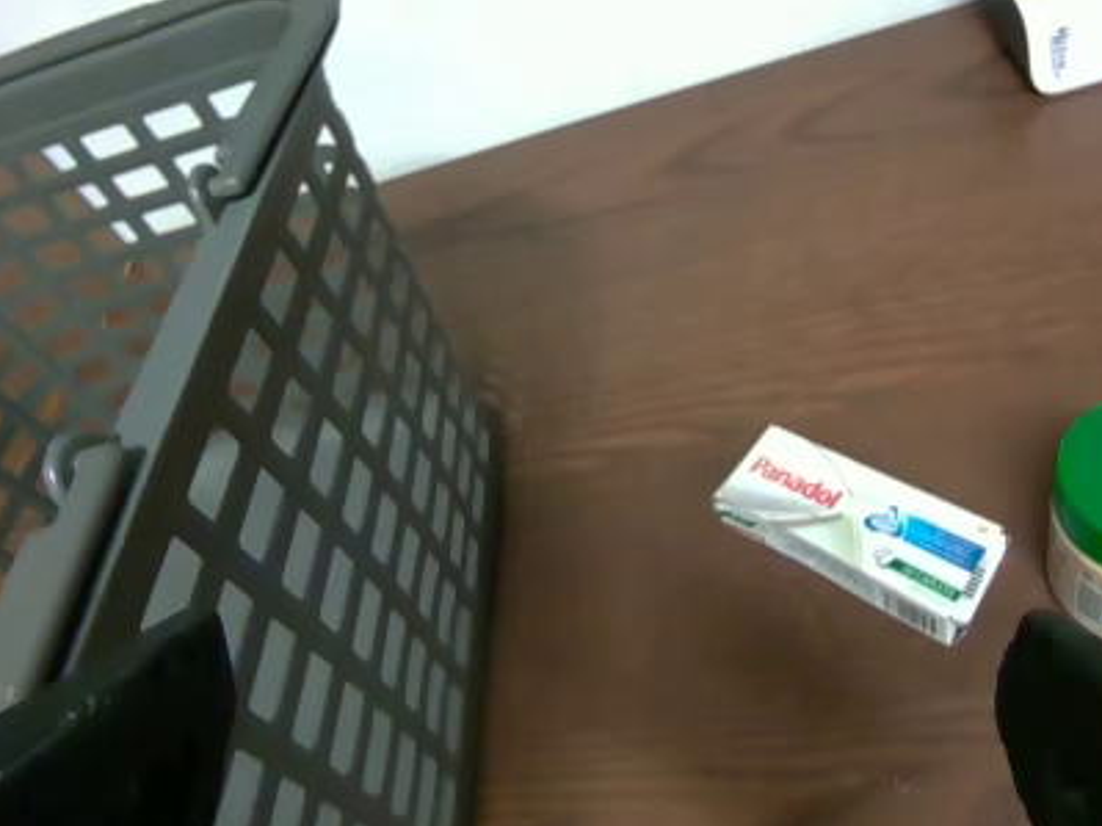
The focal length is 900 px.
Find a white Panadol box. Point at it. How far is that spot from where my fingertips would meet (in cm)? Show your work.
Where the fingertips would meet: at (607, 657), depth ≈ 9.5 cm
White Panadol box: at (871, 531), depth ≈ 38.8 cm
Forward = object depth - fingertip depth = 38.8 - 9.5 = 29.3 cm
Right of the fingertips ≈ 11.1 cm
Down from the fingertips ≈ 4.9 cm
Straight-line distance = √(forward² + right² + down²) = √(29.3² + 11.1² + 4.9²) = 31.7 cm
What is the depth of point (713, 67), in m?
0.71
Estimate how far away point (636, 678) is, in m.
0.41
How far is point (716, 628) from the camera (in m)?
0.41
